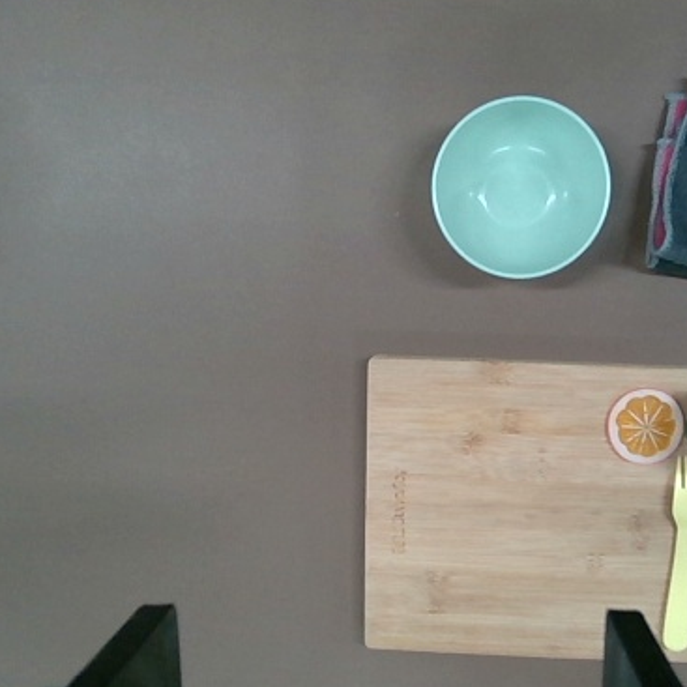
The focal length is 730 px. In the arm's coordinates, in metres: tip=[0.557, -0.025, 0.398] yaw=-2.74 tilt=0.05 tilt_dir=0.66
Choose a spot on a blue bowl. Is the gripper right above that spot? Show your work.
Blue bowl: at (523, 184)
Spot straight below the gripper: (450, 378)
Error right in the picture ≈ 0.056 m
Error up in the picture ≈ 0.141 m
Picture right, in the arm's axes = (cos(yaw), sin(yaw)) = (cos(-2.74), sin(-2.74)) = (-0.920, -0.391)
Picture up, in the arm's axes = (-sin(yaw), cos(yaw)) = (0.391, -0.920)
Move = error right * picture right + error up * picture up = 0.056 * (-0.920, -0.391) + 0.141 * (0.391, -0.920) = (0.004, -0.152) m
New position = tip + move = (0.557, -0.025) + (0.004, -0.152) = (0.561, -0.177) m
Length of the move = sqrt(0.004^2 + (-0.152)^2) = 0.152 m
Lined up (within 0.02 m)? 0.152 >= 0.02, so no
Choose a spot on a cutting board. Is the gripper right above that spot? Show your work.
Cutting board: at (510, 525)
Spot straight below the gripper: (450, 378)
Error right in the picture ≈ 0.045 m
Error up in the picture ≈ -0.116 m
Picture right, in the arm's axes = (cos(yaw), sin(yaw)) = (cos(-2.74), sin(-2.74)) = (-0.920, -0.391)
Picture up, in the arm's axes = (-sin(yaw), cos(yaw)) = (0.391, -0.920)
Move = error right * picture right + error up * picture up = 0.045 * (-0.920, -0.391) + (-0.116) * (0.391, -0.920) = (-0.087, 0.089) m
New position = tip + move = (0.557, -0.025) + (-0.087, 0.089) = (0.470, 0.064) m
Length of the move = sqrt((-0.087)^2 + 0.089^2) = 0.124 m
Lined up (within 0.02 m)? 0.124 >= 0.02, so no
